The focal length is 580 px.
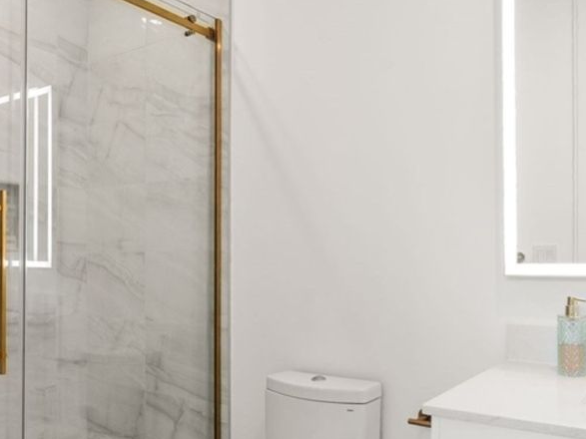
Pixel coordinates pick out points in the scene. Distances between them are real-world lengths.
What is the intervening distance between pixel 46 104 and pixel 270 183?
2.35 feet

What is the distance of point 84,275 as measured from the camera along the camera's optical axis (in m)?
1.92

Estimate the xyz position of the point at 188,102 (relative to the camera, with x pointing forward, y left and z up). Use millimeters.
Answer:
(2182, 368, 415)

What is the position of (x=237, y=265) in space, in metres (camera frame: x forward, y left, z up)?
(2.16, 0.20, -0.18)

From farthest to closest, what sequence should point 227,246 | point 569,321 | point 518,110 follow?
point 227,246 → point 518,110 → point 569,321

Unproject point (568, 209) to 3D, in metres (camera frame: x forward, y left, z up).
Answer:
(1.45, -0.72, 0.03)

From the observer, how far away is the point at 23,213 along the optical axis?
5.80ft

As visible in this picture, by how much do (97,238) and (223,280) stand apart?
470mm

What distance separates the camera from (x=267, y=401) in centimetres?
183

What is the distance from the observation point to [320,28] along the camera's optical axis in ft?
6.45

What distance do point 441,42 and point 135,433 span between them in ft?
5.35

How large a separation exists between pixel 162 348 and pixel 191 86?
3.11 ft

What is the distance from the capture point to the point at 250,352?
209cm

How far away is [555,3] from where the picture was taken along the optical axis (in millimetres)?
1513

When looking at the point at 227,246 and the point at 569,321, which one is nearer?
the point at 569,321

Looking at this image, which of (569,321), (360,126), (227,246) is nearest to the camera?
(569,321)

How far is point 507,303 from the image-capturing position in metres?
1.49

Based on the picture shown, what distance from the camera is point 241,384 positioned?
6.92 ft

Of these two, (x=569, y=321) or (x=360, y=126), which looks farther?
(x=360, y=126)

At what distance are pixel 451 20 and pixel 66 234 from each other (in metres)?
1.32

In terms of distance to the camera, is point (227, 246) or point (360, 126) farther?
point (227, 246)

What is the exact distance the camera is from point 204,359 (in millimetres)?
2154

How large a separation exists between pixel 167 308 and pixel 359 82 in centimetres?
103
